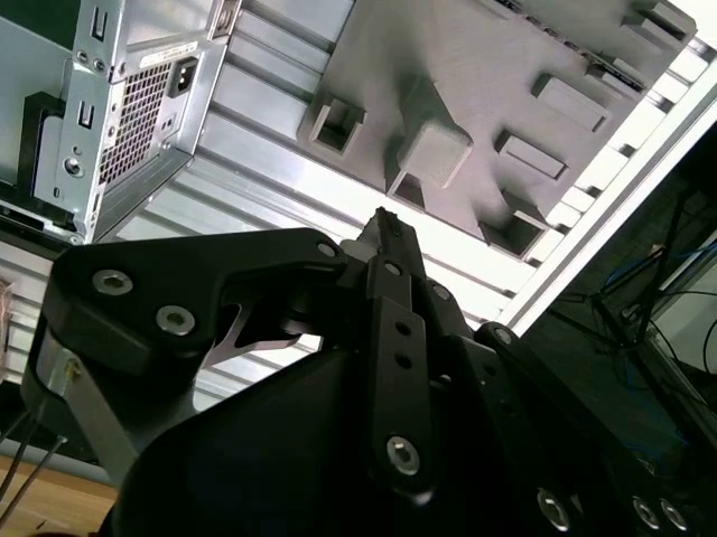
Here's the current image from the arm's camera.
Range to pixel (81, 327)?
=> Estimated at 7.0 cm.
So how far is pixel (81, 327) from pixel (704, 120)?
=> It comes to 42.7 cm.
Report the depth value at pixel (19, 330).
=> 48.3 cm, roughly.
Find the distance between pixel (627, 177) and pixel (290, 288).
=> Around 36.0 cm, point to point.
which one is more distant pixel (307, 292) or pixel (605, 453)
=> I'd go with pixel (307, 292).
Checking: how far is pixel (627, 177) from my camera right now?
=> It's about 36.3 cm away.
